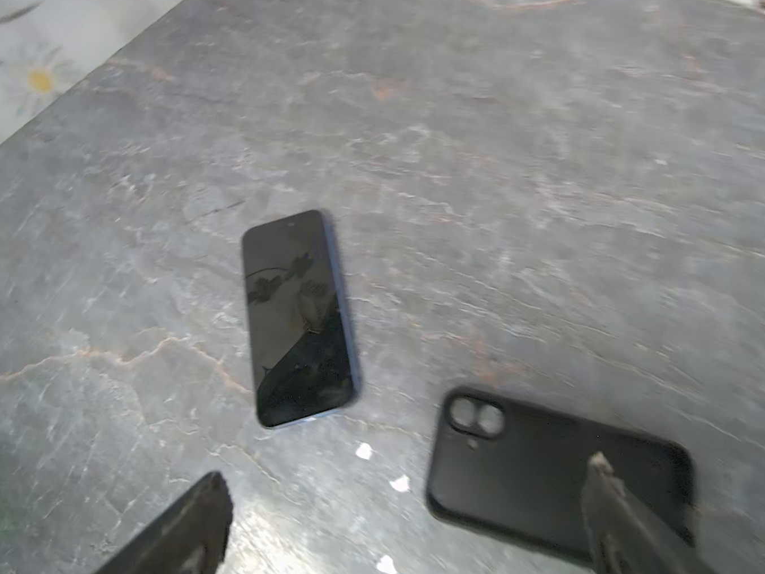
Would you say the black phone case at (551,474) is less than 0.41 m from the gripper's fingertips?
yes
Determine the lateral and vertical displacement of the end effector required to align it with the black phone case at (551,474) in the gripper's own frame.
right by 0.092 m / down by 0.119 m
